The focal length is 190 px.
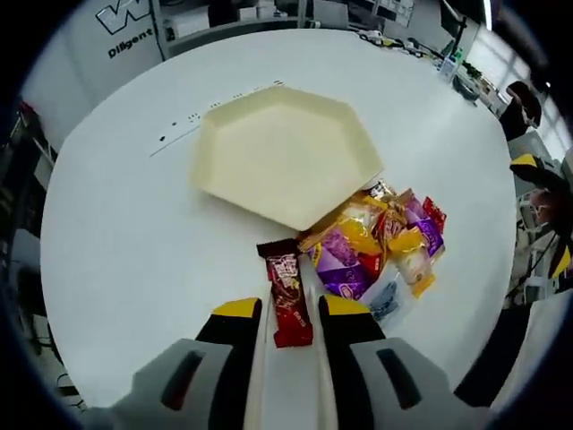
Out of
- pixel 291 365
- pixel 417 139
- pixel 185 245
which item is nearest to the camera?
pixel 291 365

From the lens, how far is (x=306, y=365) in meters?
0.128

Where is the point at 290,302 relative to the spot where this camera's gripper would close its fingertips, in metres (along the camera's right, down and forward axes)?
(0.003, 0.022, 0.021)

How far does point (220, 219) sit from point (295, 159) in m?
0.106

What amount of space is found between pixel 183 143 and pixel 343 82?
0.328 meters

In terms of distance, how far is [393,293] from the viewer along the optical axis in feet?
0.477

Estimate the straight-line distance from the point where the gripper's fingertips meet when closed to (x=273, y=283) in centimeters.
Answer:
3.2

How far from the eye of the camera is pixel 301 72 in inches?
12.74

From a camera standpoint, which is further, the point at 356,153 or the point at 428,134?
the point at 428,134

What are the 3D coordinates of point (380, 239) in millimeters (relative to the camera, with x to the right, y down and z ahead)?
(86, 24, 165)

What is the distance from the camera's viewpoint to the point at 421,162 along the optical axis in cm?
23.1

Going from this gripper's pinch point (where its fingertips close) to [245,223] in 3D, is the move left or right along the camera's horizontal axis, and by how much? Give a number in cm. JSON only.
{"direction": "left", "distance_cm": 4.0}

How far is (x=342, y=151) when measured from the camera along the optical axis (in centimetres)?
21.8

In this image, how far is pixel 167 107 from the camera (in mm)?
266

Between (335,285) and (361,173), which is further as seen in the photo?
(361,173)

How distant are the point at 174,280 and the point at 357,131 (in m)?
0.267

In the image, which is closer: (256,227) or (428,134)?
(256,227)

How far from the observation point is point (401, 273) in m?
0.153

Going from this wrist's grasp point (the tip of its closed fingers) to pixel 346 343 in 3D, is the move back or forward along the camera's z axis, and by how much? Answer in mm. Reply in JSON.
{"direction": "back", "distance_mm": 67}

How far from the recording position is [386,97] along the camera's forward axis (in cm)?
30.8

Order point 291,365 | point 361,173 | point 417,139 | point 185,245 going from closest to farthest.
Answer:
1. point 291,365
2. point 185,245
3. point 361,173
4. point 417,139

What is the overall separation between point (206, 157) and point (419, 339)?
0.312m

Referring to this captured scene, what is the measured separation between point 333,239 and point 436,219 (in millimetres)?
151

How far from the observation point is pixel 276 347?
0.132 metres

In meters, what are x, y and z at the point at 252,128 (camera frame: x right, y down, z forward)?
(-0.049, -0.113, 0.227)

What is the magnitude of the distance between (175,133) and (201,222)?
0.167 metres

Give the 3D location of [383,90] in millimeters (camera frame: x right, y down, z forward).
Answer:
(211, -279, 320)
